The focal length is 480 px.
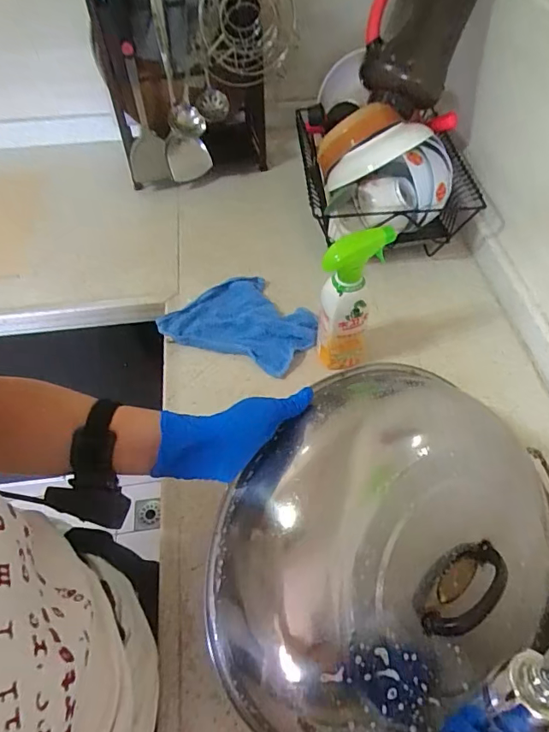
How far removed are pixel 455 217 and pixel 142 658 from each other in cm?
76.5

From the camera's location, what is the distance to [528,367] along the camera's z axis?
732 mm

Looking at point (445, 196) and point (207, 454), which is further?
point (445, 196)

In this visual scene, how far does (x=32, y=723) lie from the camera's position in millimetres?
247

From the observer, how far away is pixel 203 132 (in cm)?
94.9

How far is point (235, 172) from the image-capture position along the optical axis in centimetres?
104.6

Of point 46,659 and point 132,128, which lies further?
point 132,128

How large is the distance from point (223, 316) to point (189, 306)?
0.209ft

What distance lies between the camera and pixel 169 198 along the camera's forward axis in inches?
41.79

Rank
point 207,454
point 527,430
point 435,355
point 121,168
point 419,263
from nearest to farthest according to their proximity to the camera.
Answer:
1. point 207,454
2. point 527,430
3. point 435,355
4. point 419,263
5. point 121,168

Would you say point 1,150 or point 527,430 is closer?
point 527,430

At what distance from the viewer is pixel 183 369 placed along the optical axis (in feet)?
2.505

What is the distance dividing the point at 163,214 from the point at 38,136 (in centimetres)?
37.6

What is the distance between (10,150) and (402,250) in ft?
3.093

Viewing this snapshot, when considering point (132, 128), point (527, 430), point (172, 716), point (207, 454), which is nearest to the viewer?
point (207, 454)

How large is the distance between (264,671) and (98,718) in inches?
6.30

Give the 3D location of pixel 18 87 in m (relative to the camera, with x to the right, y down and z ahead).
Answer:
(-0.563, -0.612, 1.058)

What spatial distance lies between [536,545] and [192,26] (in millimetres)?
971

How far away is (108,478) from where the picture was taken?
430 millimetres

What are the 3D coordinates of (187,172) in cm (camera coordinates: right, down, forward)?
(-18.4, -41.1, 102.2)

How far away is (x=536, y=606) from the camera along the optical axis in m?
0.500

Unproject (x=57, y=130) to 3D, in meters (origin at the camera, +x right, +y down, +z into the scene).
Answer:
(-0.496, -0.539, 1.100)

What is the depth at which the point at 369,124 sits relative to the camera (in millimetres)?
780
